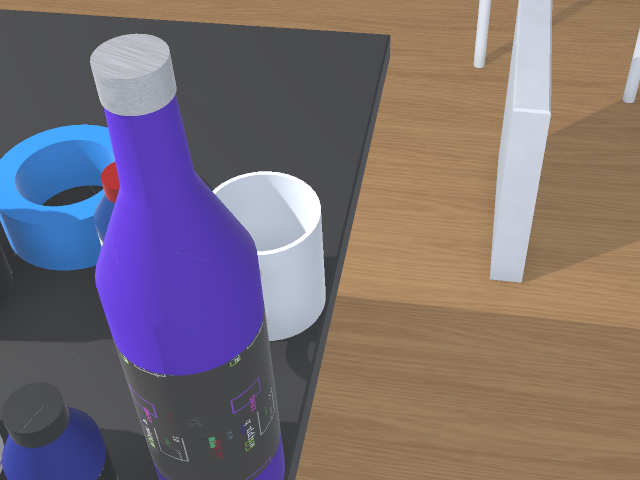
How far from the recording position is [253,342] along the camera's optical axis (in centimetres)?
44.0

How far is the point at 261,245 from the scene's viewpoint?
66.8cm

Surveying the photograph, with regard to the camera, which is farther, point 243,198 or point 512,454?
point 512,454

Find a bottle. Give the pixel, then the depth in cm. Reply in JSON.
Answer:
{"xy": [181, 286], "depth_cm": 39.3}

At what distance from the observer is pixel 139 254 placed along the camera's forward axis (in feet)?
1.274

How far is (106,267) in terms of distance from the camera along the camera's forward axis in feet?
1.330

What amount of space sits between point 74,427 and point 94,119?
411 mm

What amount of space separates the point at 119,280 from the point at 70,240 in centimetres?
27.9

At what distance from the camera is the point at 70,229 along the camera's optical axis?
654 millimetres

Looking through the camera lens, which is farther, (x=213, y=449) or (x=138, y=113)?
(x=213, y=449)

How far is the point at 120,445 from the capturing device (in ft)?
1.884

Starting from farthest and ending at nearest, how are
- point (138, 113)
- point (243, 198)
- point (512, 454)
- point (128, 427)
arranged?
1. point (512, 454)
2. point (243, 198)
3. point (128, 427)
4. point (138, 113)

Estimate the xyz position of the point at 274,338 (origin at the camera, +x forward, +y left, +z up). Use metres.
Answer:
(0.626, 0.031, -0.068)

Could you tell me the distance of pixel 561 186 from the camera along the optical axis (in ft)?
6.587

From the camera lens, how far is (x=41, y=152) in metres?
0.711

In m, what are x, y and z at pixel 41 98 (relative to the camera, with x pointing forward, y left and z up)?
(0.837, 0.256, 0.130)

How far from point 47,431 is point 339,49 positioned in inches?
20.98

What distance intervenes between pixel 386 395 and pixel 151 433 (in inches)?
47.03
